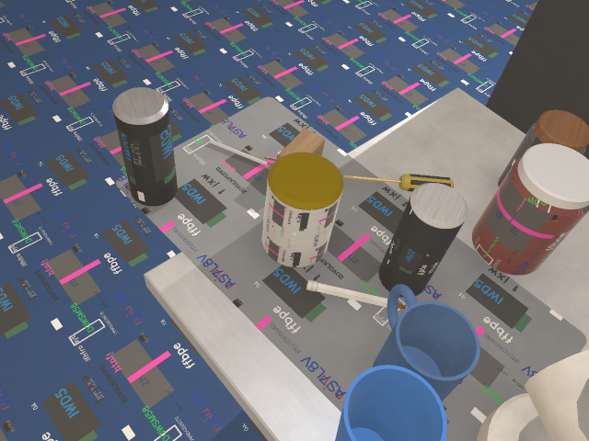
How much depth separates the mug at (430,341) from the screwdriver at (410,180)? -> 136 millimeters
How much depth separates the surface at (502,141) from the surface at (467,71)? -> 1238 millimeters
How much depth separates the surface at (421,410) from the surface at (454,399)? -> 100 millimeters
How much depth separates the surface at (167,151) from the surface at (405,175)? -> 98 millimeters
How much depth separates the can at (422,236) from the surface at (449,16)? -> 1716 millimeters
How far is the screwdriver at (410,180) located from the surface at (421,410)? -> 312 millimeters
